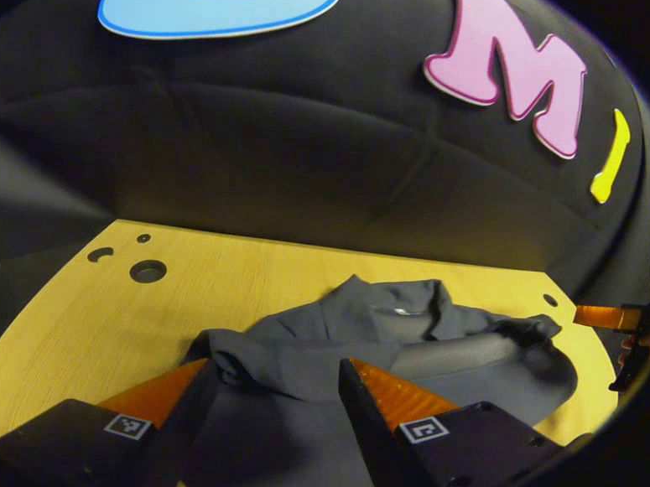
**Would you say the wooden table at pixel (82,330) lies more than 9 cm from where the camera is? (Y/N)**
Y.

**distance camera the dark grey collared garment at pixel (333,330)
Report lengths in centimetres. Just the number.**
29.6

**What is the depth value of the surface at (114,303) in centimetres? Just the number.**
24.6

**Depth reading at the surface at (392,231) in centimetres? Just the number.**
43.4

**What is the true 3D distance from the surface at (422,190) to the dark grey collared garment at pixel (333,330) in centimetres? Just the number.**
25.1

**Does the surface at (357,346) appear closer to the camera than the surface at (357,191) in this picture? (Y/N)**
Y.

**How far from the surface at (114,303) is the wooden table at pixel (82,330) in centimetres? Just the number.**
6.1

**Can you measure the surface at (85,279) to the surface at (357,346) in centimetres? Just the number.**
37.2

